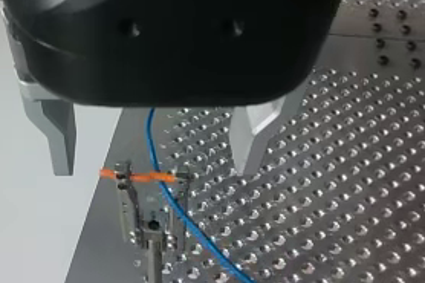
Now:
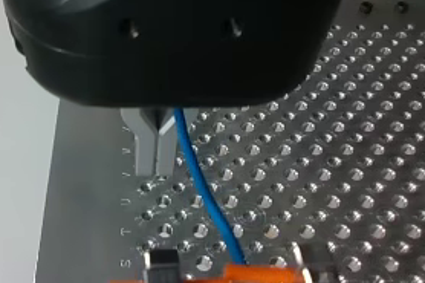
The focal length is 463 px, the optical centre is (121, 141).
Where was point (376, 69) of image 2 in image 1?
[375, 109]
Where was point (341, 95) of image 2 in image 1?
[339, 127]
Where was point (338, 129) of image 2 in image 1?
[328, 151]
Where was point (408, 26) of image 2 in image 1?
[416, 79]
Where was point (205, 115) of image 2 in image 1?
[227, 128]
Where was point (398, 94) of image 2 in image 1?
[387, 131]
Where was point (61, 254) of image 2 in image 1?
[106, 206]
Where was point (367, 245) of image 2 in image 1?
[323, 234]
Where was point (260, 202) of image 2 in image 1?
[252, 194]
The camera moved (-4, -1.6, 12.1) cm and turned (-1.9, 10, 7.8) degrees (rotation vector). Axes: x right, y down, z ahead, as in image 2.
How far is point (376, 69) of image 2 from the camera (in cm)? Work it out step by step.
Match in image 1: (375, 109)
Lens distortion: small
Corrected for the turn = (375, 109) rotated by (1.9, -10, -7.8) degrees = (272, 70)
Shift in x = 272 - 376 = -104 px
Pixels from centre = 272 - 121 = 151 px
Depth = (focal length × move right - pixels from centre × move ahead) / shift = (463 × (-4) - 151 × 12.1) / (-104) = (-1852 - 1827.1) / (-104) = -3679.1 / (-104) = 35.4 cm
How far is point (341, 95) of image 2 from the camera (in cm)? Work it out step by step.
Match in image 1: (339, 127)
Lens distortion: small
Corrected for the turn = (339, 127) rotated by (1.9, -10, -7.8) degrees = (243, 91)
Shift in x = 243 - 341 = -98 px
Pixels from centre = 243 - 121 = 122 px
Depth = (focal length × move right - pixels from centre × move ahead) / shift = (463 × (-4) - 122 × 12.1) / (-98) = (-1852 - 1476.2) / (-98) = -3328.2 / (-98) = 34.0 cm
